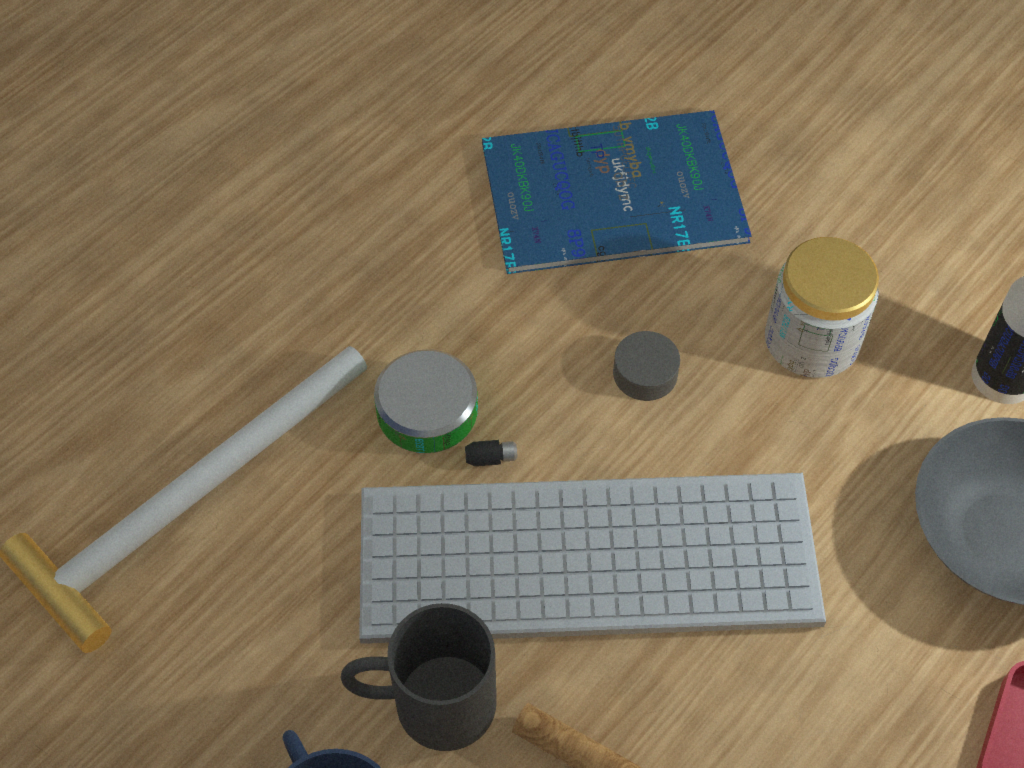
Input: Depth of the jar at (822, 307) from the viewer, in m? Roughly is fine. Reply in plain English.
Output: It's roughly 1.2 metres from the lens.
Input: How far does the camera sit from the point at (116, 728), in m? Roughly is fine. Reply in plain English.
Output: Depth: 1.1 metres.
Input: Any idea how far the jar at (822, 307) is from the plug at (490, 452), in m? Roughly is fine. Reply in plain English.
Output: ~0.3 metres
Input: Give an estimate of the distance between the hammer at (164, 507) and the keyboard at (593, 555). (Unit: m) Roughly is fine. Reply in plain English.
Output: I get 0.3 metres.
